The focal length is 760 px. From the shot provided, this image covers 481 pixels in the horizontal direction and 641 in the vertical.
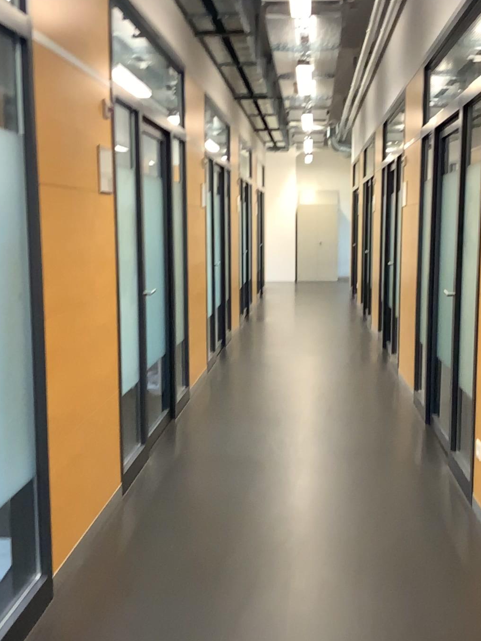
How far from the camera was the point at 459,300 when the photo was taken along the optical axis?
4.05 m

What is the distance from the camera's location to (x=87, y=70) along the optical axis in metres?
3.37

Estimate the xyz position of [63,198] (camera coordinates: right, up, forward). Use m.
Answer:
(-0.71, 0.49, 3.06)

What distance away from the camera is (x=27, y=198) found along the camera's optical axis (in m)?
2.71

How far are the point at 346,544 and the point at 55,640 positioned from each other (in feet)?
4.36

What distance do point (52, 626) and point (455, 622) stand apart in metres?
1.45

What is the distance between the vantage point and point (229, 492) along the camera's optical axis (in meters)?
4.06

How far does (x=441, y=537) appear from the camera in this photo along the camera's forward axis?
11.3 ft

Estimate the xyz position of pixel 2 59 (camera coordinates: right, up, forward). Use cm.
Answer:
(-78, 86, 250)

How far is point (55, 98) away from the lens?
9.70ft

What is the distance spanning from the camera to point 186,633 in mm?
2658

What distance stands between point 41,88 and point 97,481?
1848 mm

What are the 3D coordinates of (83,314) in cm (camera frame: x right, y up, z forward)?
(-70, 3, 339)

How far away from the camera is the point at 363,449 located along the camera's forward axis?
4765mm

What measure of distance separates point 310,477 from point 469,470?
0.89m

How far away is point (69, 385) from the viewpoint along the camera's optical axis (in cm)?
318
